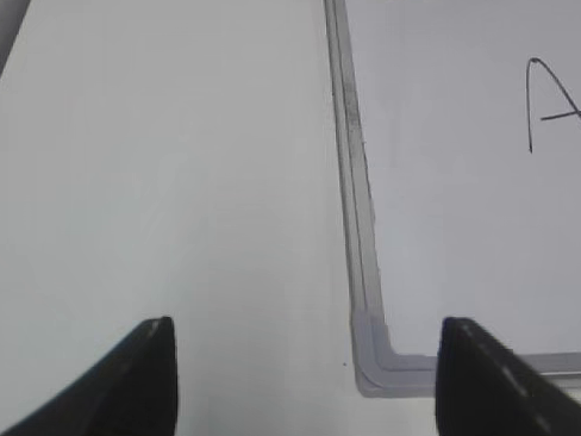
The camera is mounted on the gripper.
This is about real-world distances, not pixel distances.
| pixel <272, 377> distance from pixel <194, 291> | 0.08 metres |
| spatial distance pixel <472, 64> to pixel <358, 368> | 0.28 metres |
| pixel <369, 328> → pixel <563, 37> length | 0.31 metres |
| pixel <563, 37> depth (from camera) | 0.49 metres |
| pixel <272, 377> z-depth | 0.34 metres |
